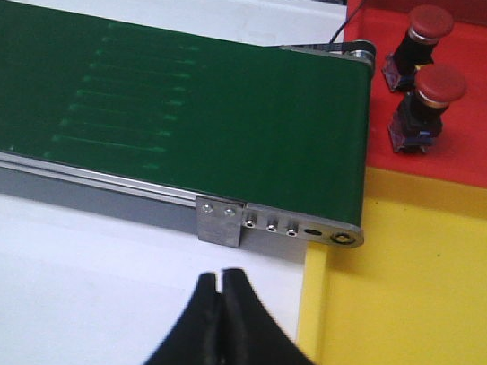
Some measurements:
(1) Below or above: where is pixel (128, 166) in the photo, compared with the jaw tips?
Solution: above
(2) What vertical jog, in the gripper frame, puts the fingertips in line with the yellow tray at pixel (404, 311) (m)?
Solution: down: 0.13 m
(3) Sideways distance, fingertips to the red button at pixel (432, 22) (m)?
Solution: right: 0.18 m
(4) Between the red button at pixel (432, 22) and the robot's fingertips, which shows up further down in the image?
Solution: the robot's fingertips
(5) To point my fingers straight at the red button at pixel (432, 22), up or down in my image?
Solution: up
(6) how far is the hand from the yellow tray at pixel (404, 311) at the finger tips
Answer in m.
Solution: 0.26 m
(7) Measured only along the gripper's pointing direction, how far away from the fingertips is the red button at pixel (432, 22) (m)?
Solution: 0.31 m
